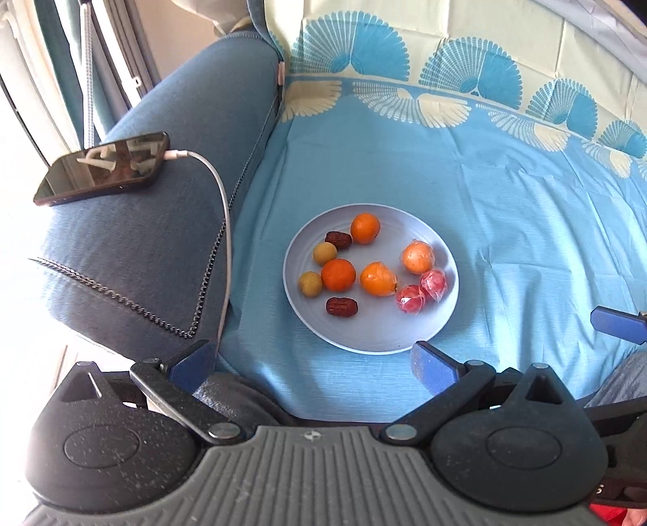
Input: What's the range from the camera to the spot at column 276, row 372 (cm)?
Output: 28.6 cm
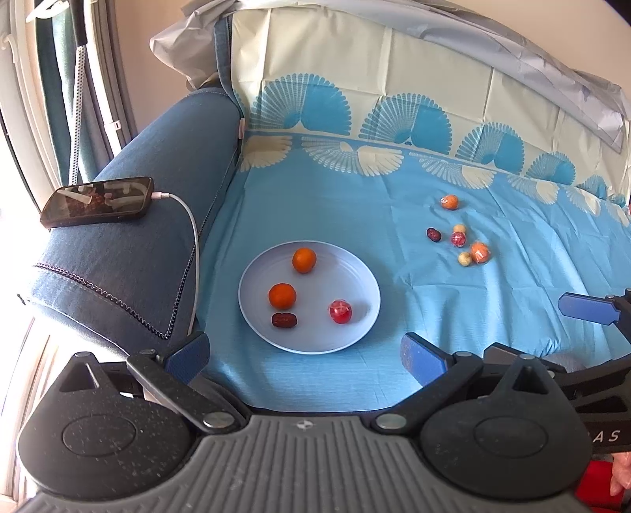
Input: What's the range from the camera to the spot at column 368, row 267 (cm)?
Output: 48.3 cm
